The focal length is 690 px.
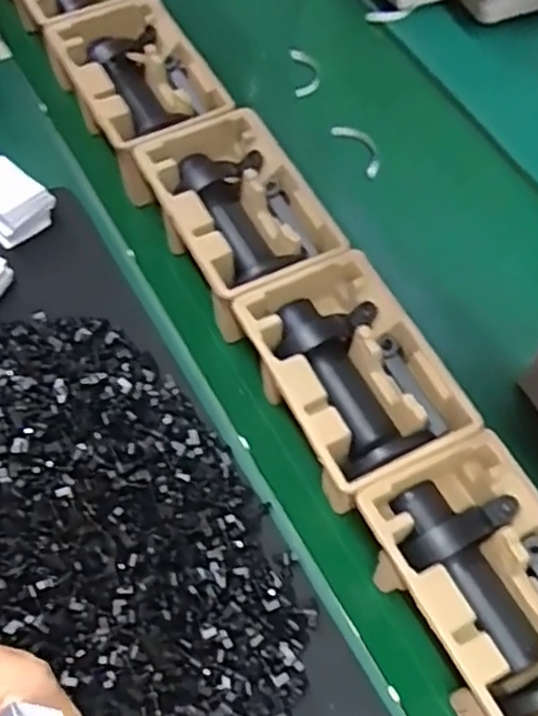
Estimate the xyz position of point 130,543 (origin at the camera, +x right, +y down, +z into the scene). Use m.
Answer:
(-0.124, 0.167, 0.594)

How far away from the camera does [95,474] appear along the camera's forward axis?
64.2 centimetres

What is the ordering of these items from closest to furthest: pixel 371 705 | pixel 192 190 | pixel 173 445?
pixel 371 705, pixel 173 445, pixel 192 190

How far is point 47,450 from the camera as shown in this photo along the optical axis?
65.2 cm

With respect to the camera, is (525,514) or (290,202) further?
(290,202)

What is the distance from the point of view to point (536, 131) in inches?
50.11

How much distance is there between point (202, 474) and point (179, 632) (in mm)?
153

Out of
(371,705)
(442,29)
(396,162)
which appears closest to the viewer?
(371,705)

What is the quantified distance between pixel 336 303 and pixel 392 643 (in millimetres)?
343

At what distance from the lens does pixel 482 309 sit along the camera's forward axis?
4.836 feet

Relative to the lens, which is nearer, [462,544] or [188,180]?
[462,544]

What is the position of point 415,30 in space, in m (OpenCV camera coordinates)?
(0.228, -0.510, 1.181)

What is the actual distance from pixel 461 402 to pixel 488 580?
0.525 ft

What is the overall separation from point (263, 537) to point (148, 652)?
158 millimetres

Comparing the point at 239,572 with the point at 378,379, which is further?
the point at 378,379

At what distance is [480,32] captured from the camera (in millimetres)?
1173

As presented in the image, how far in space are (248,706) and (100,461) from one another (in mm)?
262

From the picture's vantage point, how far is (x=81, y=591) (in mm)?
575

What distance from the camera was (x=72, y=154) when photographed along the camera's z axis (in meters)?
1.03

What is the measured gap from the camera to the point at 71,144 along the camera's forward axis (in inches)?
39.64

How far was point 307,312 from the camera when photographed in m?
0.72

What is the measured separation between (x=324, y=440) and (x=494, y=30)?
2.801 ft

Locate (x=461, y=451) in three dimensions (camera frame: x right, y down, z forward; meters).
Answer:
(0.169, 0.085, 0.612)
